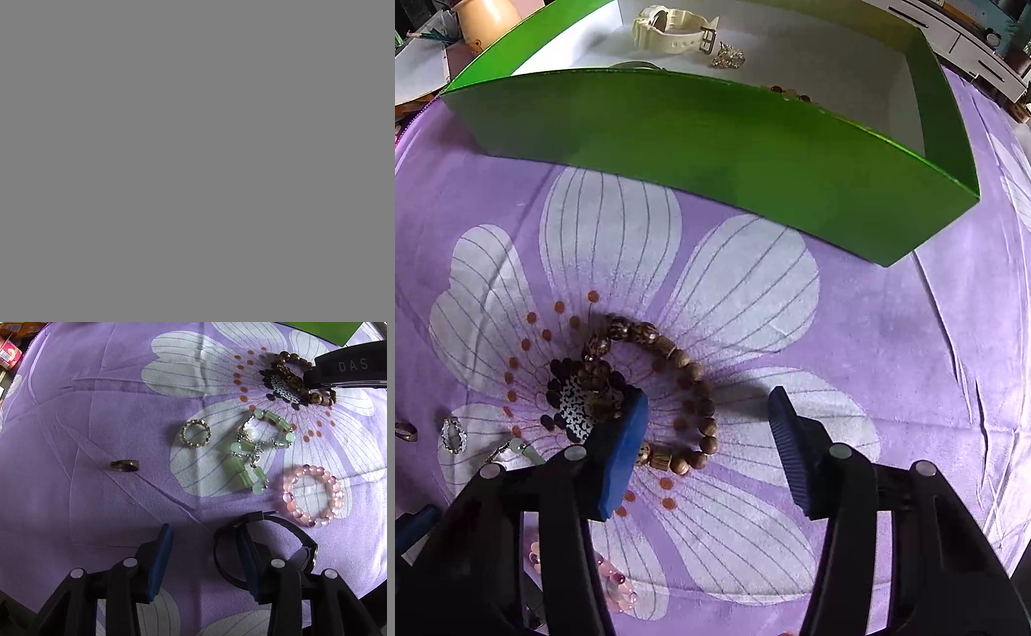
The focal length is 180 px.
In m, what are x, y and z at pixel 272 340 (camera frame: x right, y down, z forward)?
(0.084, -0.153, 0.145)

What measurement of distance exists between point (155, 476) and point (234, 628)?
139 mm

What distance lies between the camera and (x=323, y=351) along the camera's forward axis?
5.69 inches

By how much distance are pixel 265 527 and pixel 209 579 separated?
56 mm

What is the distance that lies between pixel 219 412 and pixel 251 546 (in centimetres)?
10.0

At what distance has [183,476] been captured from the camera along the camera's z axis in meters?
0.131

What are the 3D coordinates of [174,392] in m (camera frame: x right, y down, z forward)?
(-0.016, -0.071, 0.140)

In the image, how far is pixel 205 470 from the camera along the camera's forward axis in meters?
0.131

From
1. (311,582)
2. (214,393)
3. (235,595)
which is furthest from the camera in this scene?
(214,393)

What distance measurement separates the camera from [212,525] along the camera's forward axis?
126 millimetres

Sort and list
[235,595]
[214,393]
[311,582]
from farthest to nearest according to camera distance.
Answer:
[214,393] → [235,595] → [311,582]

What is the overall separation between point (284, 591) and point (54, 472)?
7.44 inches

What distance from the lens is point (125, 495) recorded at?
0.430ft

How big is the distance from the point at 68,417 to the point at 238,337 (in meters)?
0.190

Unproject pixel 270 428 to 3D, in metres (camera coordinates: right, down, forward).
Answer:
(0.060, -0.040, 0.133)

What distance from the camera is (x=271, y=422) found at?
133 millimetres

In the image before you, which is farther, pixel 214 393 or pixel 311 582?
pixel 214 393

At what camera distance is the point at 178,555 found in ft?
0.407

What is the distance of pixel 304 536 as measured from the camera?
11.5cm

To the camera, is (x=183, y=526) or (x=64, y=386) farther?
(x=64, y=386)

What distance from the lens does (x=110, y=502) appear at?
0.429ft

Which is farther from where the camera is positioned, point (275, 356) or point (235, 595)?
point (275, 356)

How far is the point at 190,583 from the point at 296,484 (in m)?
0.110
